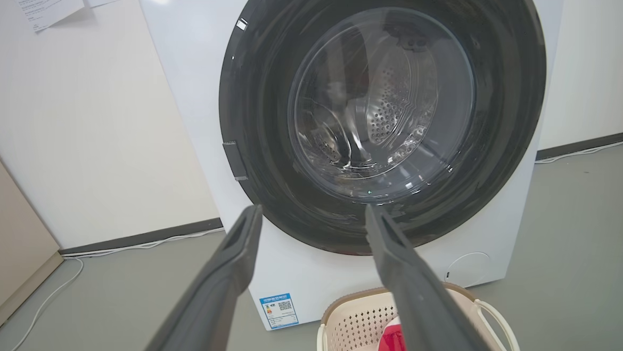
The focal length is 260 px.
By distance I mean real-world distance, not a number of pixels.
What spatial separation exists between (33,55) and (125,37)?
12.99 inches

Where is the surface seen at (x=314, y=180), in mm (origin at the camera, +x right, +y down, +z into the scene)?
(5, 9, 465)

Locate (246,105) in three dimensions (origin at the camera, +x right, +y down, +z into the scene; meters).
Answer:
(-0.092, -0.098, 0.376)

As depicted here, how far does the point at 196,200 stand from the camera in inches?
43.44

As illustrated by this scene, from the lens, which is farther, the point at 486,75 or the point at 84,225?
the point at 84,225

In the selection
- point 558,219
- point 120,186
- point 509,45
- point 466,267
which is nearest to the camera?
point 509,45

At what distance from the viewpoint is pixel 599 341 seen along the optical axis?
458 millimetres

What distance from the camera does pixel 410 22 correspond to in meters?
0.374

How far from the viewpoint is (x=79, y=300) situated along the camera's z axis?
0.869 meters

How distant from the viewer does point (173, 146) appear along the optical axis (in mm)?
1003

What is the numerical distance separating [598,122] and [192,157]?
1737 mm

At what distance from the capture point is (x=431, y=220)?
0.473m

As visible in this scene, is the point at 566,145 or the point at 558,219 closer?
the point at 558,219

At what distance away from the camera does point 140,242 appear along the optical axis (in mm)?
1155

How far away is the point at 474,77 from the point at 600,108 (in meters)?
1.187

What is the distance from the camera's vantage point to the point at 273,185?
43.4 cm

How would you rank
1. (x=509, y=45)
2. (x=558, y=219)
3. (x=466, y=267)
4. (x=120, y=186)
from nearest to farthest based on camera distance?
(x=509, y=45)
(x=466, y=267)
(x=558, y=219)
(x=120, y=186)

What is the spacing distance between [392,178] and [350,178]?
0.260 feet

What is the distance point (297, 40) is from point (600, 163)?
1446 mm

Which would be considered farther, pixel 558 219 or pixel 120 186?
pixel 120 186

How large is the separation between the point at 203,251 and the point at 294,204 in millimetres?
719

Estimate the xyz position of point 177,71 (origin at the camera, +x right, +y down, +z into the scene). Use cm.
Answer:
(-19.0, -14.7, 37.8)

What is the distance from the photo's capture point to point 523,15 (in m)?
0.348
